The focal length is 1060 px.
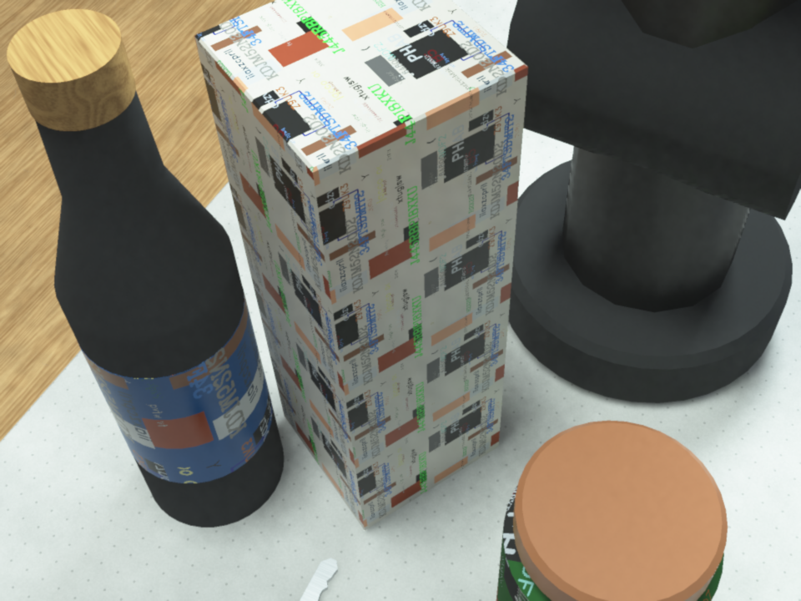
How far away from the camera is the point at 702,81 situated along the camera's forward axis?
1.139 feet

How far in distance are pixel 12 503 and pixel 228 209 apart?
18.5 cm

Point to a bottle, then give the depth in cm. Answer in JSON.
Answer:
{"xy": [148, 281], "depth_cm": 32.6}

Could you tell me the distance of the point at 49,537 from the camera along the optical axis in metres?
0.446

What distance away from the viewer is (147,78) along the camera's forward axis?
5.343 ft

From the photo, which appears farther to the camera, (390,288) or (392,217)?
(390,288)

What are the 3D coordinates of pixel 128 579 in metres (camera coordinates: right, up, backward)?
(-0.112, -0.114, -0.433)

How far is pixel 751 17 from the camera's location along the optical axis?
335 mm

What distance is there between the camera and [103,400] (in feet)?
1.594

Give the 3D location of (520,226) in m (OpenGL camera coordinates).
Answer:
(0.056, 0.035, -0.495)

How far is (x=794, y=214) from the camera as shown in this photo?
1.769ft

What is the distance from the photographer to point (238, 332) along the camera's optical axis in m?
0.368

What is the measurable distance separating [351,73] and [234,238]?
0.262m

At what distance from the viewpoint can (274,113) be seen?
0.284 meters

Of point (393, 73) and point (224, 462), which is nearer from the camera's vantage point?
point (393, 73)

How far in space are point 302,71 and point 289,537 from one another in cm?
22.0

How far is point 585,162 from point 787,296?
11.9 centimetres

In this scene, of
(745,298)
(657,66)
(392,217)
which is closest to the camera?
(392,217)
